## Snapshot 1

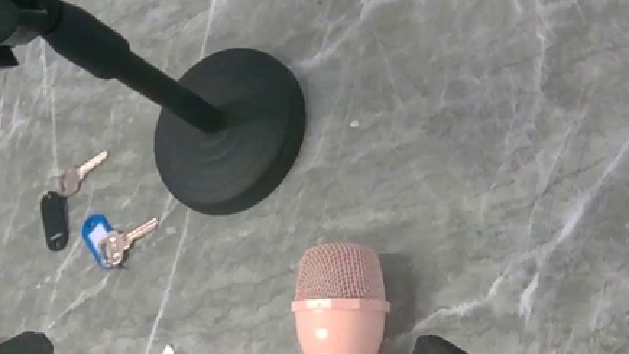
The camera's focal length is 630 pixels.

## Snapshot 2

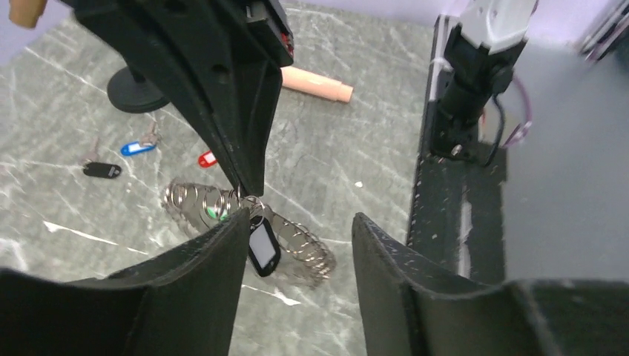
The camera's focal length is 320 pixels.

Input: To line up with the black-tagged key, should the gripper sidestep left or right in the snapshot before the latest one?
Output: Left
